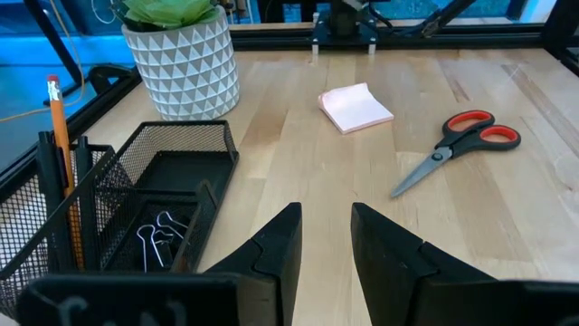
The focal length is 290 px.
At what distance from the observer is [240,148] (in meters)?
0.36

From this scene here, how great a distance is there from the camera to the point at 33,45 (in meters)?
2.88

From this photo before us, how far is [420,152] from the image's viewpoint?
0.33 m

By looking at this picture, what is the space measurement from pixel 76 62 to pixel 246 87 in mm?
2920

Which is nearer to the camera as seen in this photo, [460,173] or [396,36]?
[460,173]

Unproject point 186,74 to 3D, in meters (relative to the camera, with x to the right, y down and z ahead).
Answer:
(-0.130, -0.113, 0.359)

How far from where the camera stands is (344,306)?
0.21m

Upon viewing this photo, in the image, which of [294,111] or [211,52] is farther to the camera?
[294,111]

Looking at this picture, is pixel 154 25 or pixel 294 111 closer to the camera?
pixel 154 25

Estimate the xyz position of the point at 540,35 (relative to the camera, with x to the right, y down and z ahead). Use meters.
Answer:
(0.431, -0.226, 0.503)

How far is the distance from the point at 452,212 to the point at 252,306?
277mm

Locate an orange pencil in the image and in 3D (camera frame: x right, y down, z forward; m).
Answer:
[57, 136], at (-0.170, -0.022, 0.209)

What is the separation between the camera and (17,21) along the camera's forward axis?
2.88 metres

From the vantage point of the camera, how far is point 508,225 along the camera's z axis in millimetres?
254

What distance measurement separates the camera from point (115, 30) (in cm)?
304.0

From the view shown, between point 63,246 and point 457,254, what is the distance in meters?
0.29

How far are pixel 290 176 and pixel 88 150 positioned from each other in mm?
184

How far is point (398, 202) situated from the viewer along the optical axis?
282mm
